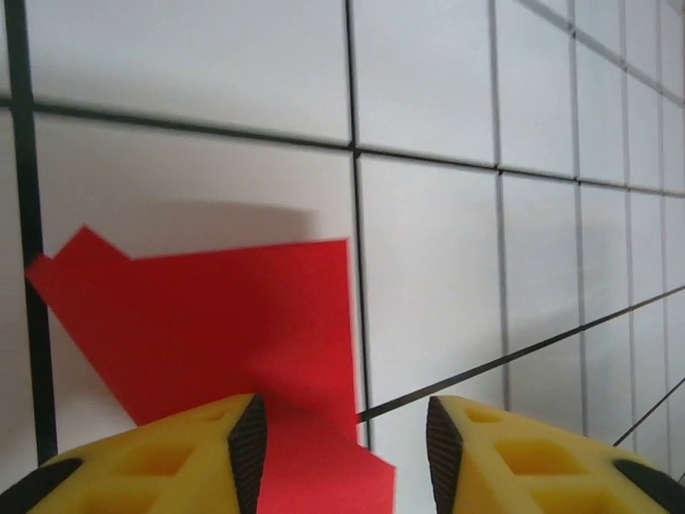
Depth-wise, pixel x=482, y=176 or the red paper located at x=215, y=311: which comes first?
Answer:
red paper located at x=215, y=311
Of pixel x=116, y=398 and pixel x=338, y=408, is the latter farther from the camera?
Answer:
yes
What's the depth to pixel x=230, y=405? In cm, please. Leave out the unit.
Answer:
8.4
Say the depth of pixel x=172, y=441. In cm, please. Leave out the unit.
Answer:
7.1
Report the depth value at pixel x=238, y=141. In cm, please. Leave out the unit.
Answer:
12.8
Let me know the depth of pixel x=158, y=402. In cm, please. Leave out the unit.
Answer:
9.5
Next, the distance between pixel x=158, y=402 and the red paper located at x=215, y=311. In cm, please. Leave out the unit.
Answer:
2.5
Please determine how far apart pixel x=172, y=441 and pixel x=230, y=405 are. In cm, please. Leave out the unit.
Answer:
1.5
